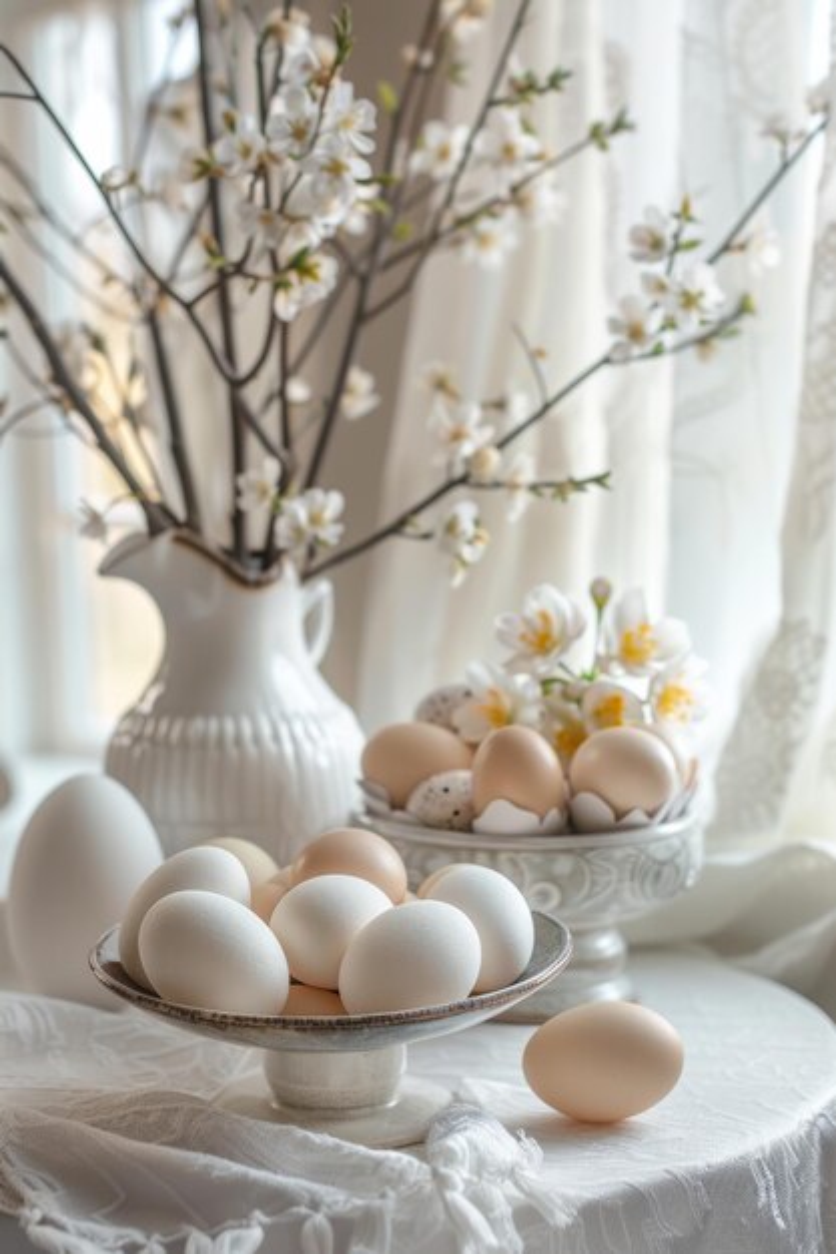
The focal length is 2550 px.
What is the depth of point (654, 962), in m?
1.195
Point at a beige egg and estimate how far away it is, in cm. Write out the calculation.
Pixel: (604, 1060)
Edges: (524, 1070), (682, 1052)
Size in pixels = √((682 - 524)² + (1070 - 1052)²) = 159 px
Physical size ≈ 6.0 cm
Depth = focal length · physical size / size in pixels = 2550 · 6.0 / 159 = 96.2 cm
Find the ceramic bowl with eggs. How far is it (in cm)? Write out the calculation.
Pixel: (327, 972)
Edges: (91, 956), (556, 976)
Size in pixels = √((556 - 91)² + (976 - 956)²) = 465 px
Physical size ≈ 16.9 cm
Depth = focal length · physical size / size in pixels = 2550 · 16.9 / 465 = 92.7 cm
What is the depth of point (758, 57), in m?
1.216
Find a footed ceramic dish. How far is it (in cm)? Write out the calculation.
Pixel: (343, 1048)
Edges: (99, 980), (532, 1020)
Size in pixels = √((532 - 99)² + (1020 - 980)²) = 435 px
Physical size ≈ 16.3 cm
Depth = focal length · physical size / size in pixels = 2550 · 16.3 / 435 = 95.6 cm
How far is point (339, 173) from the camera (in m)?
1.035
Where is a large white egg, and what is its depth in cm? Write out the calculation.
Pixel: (77, 882)
Edges: (45, 992), (107, 776)
Size in pixels = √((107 - 45)² + (992 - 776)²) = 225 px
Physical size ≈ 9.7 cm
Depth = focal length · physical size / size in pixels = 2550 · 9.7 / 225 = 109.9 cm
